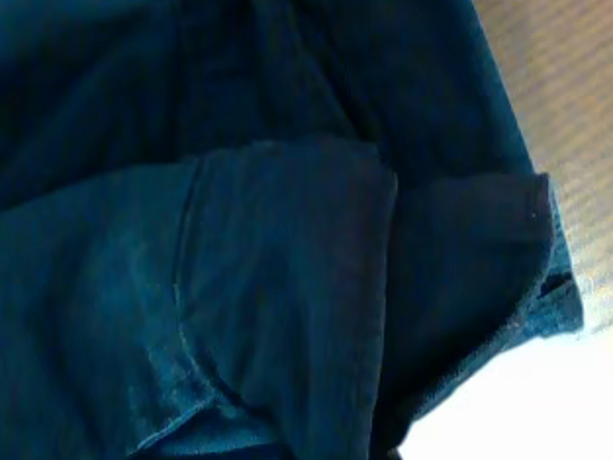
Prompt: Next: depth of the spot at pixel column 545, row 415 minus depth of the spot at pixel column 79, row 24. Answer in a sentence.
Response: That's about 2.4 in.

Prompt: What's the distance to the spot at pixel column 108, row 167 from the camera position? Answer in a sentence.
Response: It's about 7.4 in away.

Prompt: Estimate how far from the lens the spot at pixel column 529, row 20 is. Answer in a sentence.
Response: It's about 7.2 in away.

Prompt: distance the spot at pixel column 108, row 167 and the spot at pixel column 529, row 20
Answer in a sentence.
Response: The distance is about 5.1 in.

